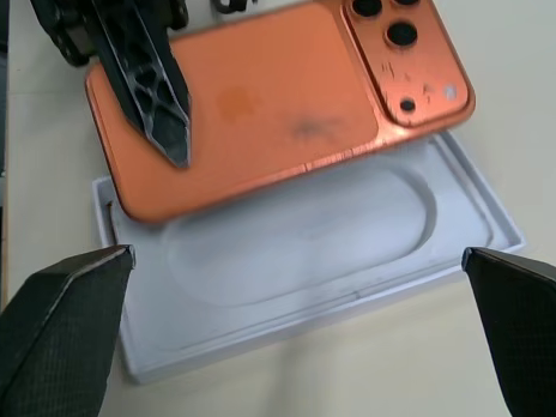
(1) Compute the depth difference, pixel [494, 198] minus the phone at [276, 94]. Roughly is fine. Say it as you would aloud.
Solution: four centimetres
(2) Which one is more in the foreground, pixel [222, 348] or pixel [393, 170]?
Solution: pixel [222, 348]
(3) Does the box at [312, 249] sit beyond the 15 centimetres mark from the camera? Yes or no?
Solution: yes
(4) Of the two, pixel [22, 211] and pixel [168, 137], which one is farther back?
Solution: pixel [22, 211]
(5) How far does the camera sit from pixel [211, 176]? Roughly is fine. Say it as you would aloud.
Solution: nineteen centimetres
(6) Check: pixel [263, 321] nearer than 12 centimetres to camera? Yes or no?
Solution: no
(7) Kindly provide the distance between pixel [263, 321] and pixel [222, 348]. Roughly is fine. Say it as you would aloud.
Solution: two centimetres
